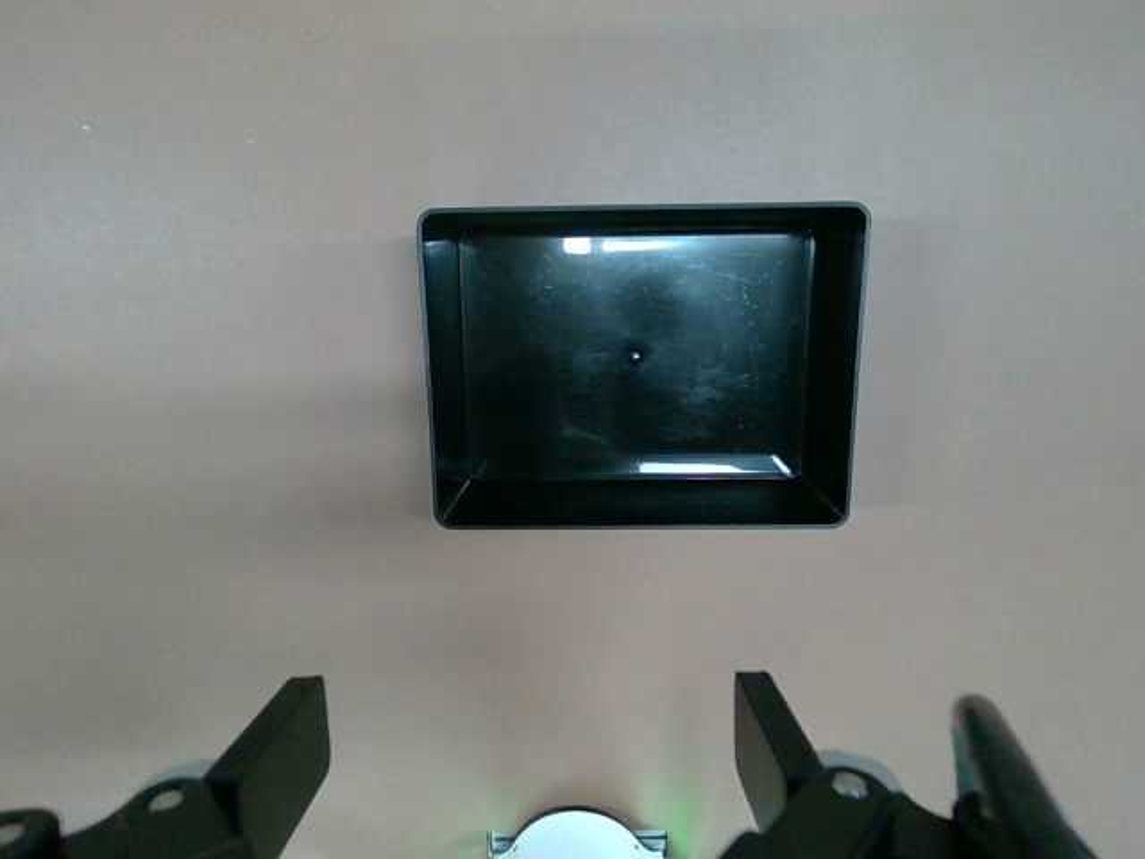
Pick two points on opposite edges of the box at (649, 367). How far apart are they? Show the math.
Real span ≈ 33.0 cm
Edge pixels: (426, 371), (857, 364)
Span in pixels = √((857 - 426)² + (371 - 364)²) = 431 px
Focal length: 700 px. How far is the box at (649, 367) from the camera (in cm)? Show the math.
Distance from the camera = focal length × real span / span in pixels = 700 × 33.0 / 431 = 53.6 cm
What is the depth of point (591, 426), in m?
0.629
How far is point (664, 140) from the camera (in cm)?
57.0
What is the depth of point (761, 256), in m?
0.590
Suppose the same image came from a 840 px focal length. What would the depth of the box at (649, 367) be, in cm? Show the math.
Distance from the camera = focal length × real span / span in pixels = 840 × 33.0 / 431 = 64.3 cm
